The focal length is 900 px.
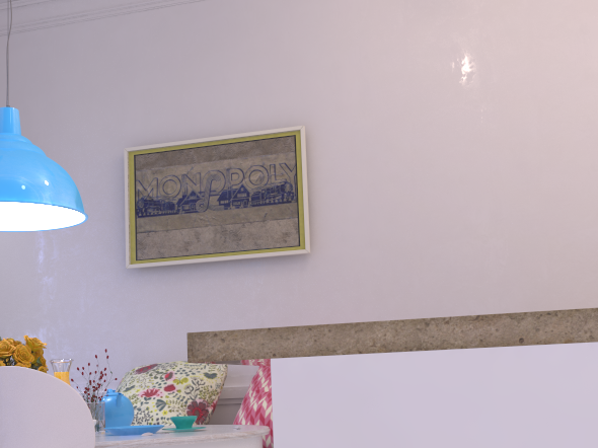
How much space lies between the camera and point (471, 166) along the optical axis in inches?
166

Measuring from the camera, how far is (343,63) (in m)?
4.47

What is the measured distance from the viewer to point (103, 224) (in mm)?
4710

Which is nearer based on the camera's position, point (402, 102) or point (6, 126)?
point (6, 126)

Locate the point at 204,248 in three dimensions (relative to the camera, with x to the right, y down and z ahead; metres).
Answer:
(-0.47, 0.12, 4.45)

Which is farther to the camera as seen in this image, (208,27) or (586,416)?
(208,27)

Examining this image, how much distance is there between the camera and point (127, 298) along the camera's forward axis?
460 centimetres

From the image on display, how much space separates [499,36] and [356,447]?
11.0ft

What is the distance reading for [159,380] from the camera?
412 cm

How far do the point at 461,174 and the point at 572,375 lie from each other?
308cm

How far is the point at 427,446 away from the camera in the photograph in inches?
48.1

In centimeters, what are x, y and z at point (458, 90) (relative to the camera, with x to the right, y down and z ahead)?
(75, -63, 428)

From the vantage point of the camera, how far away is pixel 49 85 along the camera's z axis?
195 inches

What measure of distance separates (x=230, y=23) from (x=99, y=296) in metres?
1.56

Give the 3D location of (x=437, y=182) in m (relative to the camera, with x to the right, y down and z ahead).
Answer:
(0.65, -0.19, 4.24)

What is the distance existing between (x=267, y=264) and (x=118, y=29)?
60.9 inches

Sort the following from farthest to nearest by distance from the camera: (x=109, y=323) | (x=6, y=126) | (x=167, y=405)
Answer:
(x=109, y=323)
(x=167, y=405)
(x=6, y=126)

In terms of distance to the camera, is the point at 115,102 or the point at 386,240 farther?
the point at 115,102

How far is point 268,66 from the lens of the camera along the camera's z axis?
15.0 ft

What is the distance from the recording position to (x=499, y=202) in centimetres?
414

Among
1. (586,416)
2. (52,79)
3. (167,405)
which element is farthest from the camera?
(52,79)

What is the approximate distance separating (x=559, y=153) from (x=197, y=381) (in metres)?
1.95

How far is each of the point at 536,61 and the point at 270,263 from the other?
61.7 inches
